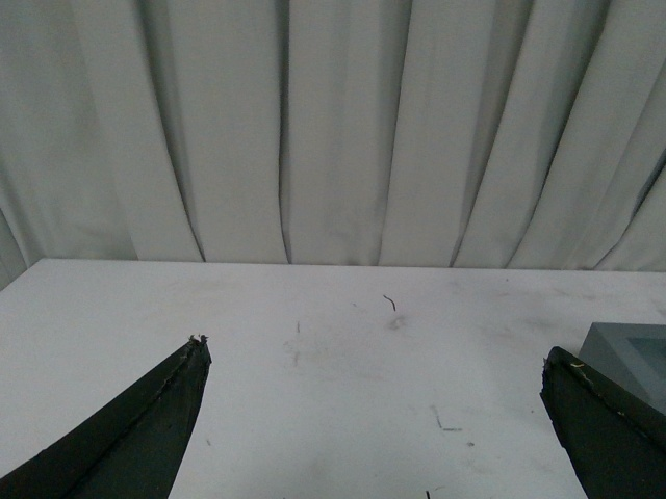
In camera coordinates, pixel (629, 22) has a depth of 16.3 in.
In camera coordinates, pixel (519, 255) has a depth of 24.0 in.
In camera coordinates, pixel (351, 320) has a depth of 20.3 in.
